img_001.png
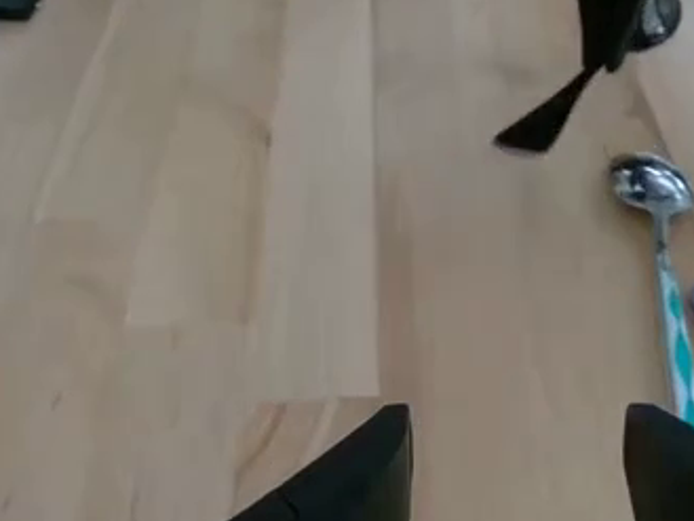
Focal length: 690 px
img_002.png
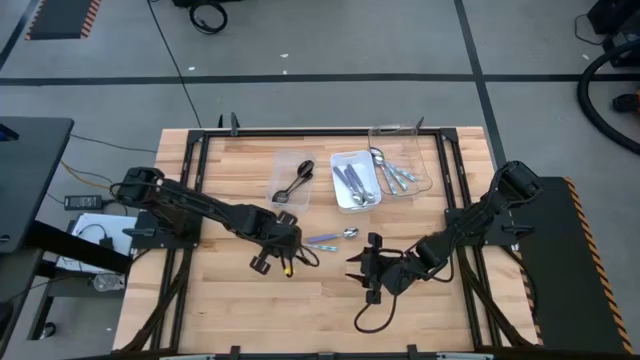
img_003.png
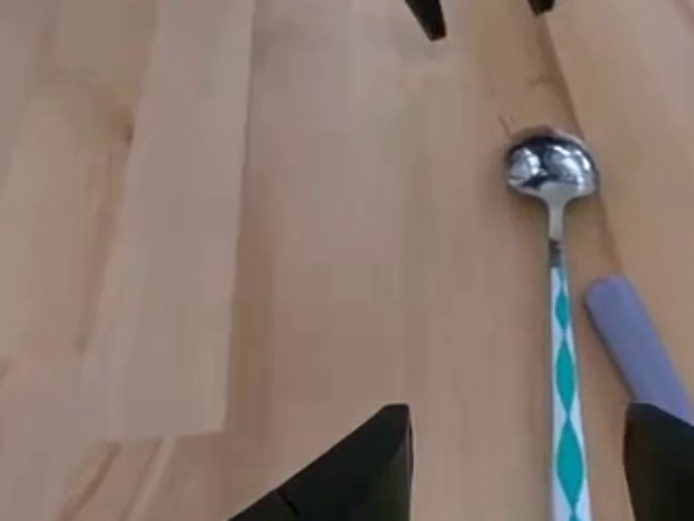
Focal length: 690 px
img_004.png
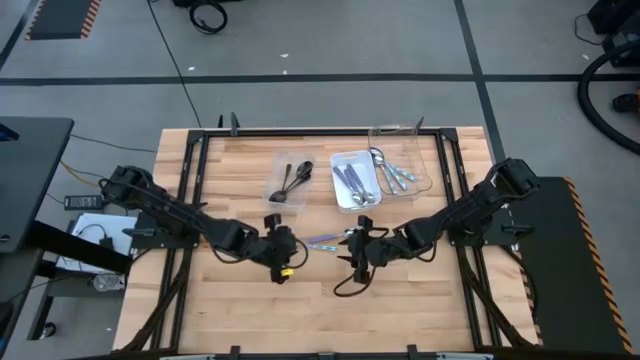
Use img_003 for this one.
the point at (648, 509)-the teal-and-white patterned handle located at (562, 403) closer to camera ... the point at (648, 509)
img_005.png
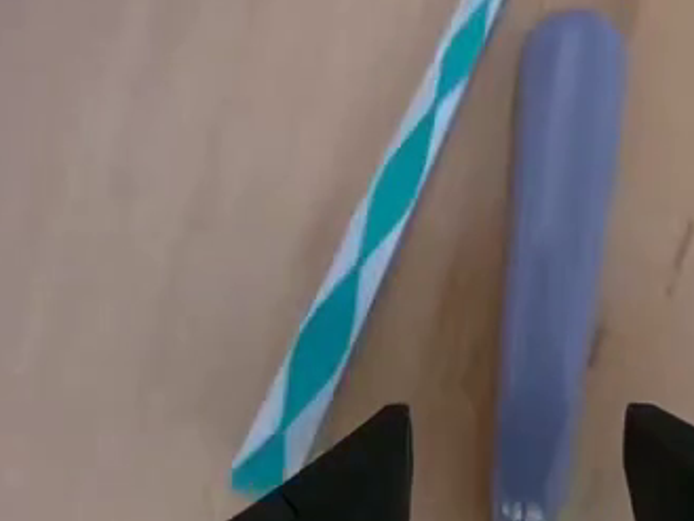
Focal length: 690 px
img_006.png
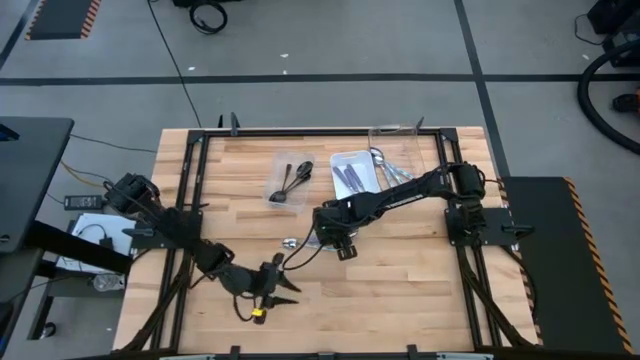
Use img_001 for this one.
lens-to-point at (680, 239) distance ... 0.271 m
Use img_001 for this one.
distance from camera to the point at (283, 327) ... 0.256 m
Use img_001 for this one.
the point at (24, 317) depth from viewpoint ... 0.268 m
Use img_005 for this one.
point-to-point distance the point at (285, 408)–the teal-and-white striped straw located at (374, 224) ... 0.036 m
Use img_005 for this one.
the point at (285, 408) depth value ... 0.123 m
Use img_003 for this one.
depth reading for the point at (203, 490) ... 0.207 m
